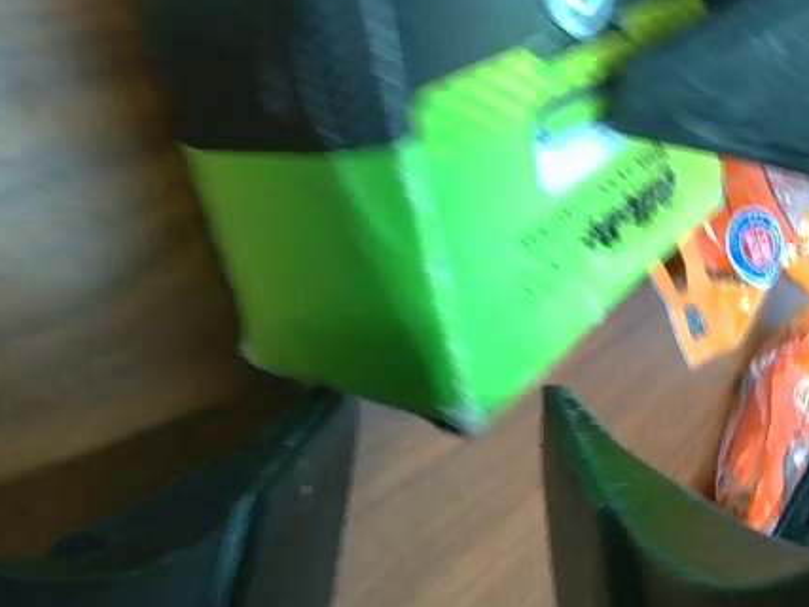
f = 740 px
(1) By how much, and which way, is the orange snack packet at column 775, row 423 off to the side of the gripper?
Solution: Roughly 14.4 cm to the right.
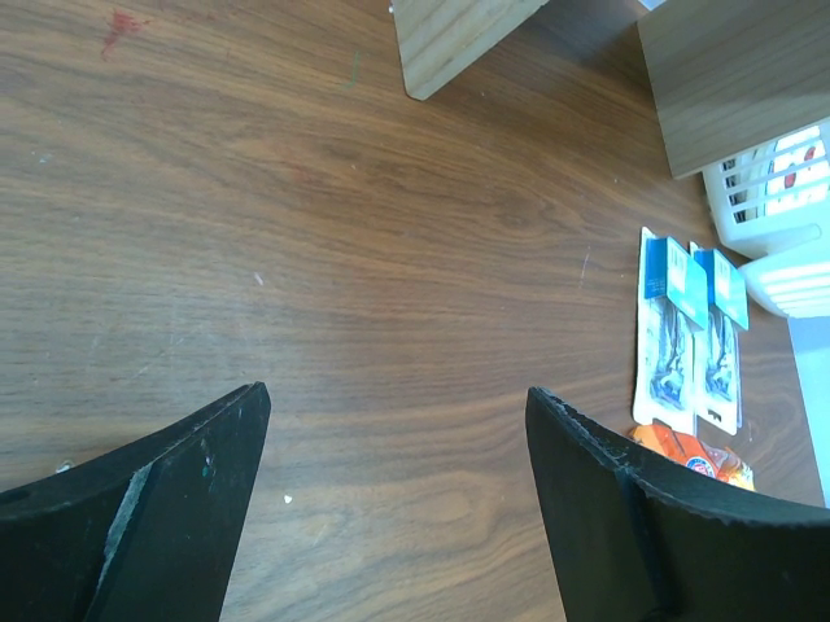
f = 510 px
(2) By how much, and which way, is the orange snack packet off to the side of the gripper?
Solution: Roughly 22.9 cm to the right.
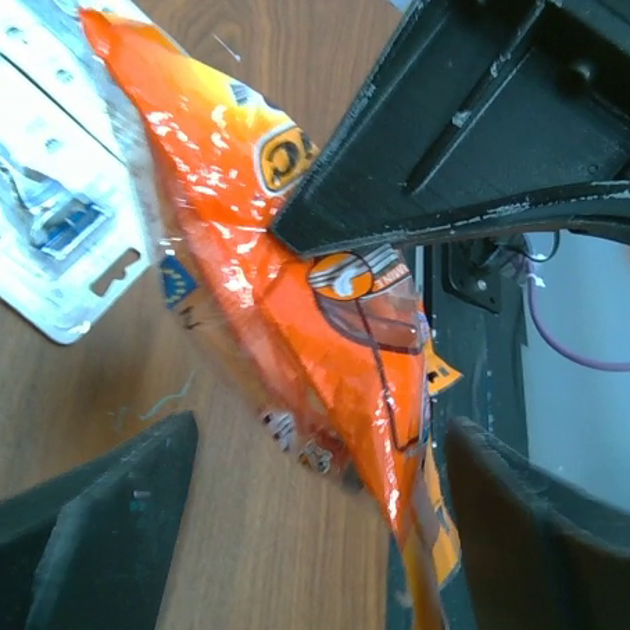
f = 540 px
(3) By how much, and which way, is the packet at column 322, row 339 off to the side of the gripper?
Solution: Roughly 0.2 cm to the right.
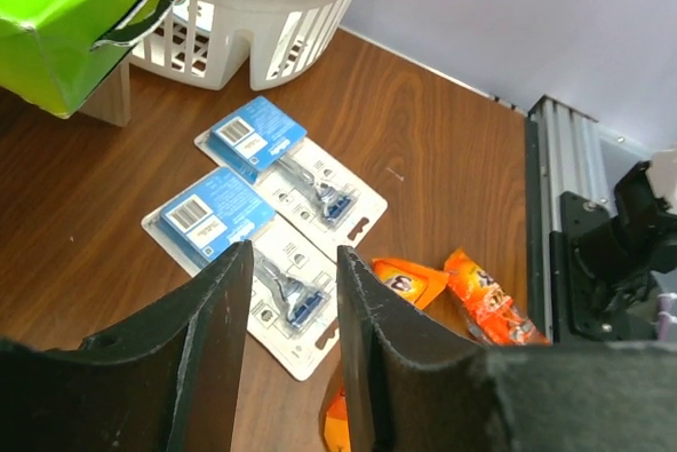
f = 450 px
(4) By how much, and which way, is the orange snack packet at column 490, row 308 off to the side of the gripper?
Solution: Roughly 17.2 cm to the right.
